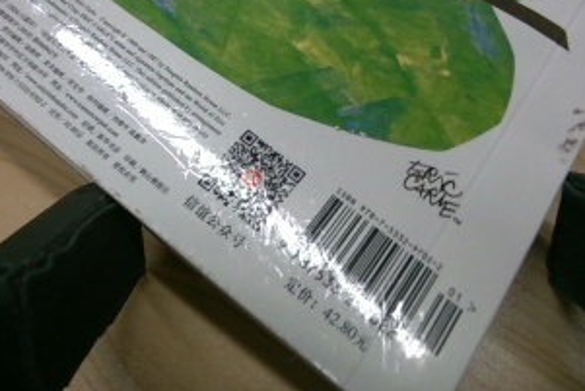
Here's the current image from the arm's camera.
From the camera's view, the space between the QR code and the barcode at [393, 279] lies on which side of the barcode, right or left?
left
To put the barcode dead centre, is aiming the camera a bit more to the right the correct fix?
yes
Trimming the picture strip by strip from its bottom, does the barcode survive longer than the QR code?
no
